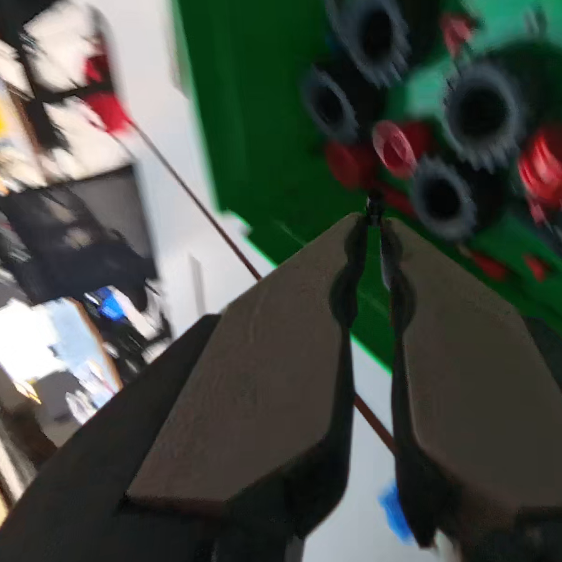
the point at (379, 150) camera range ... 31.3 cm.
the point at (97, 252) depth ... 160.5 cm.
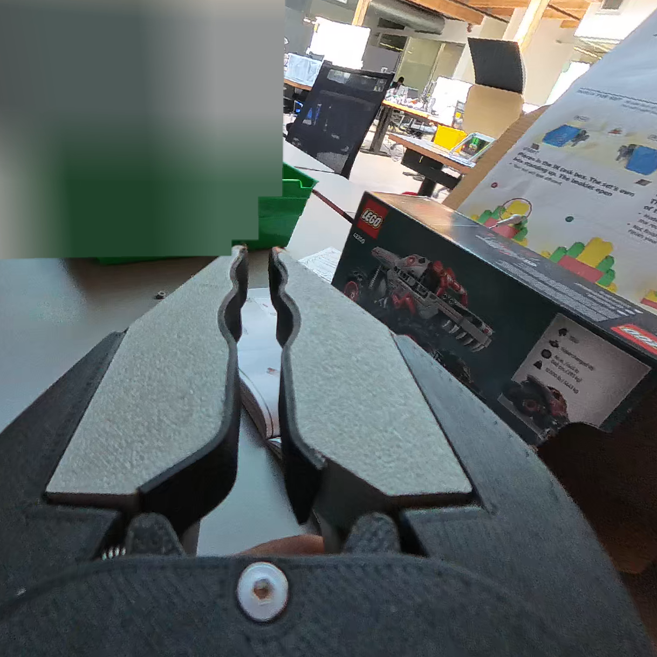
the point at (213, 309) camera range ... 10.0 cm.
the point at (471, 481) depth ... 7.3 cm.
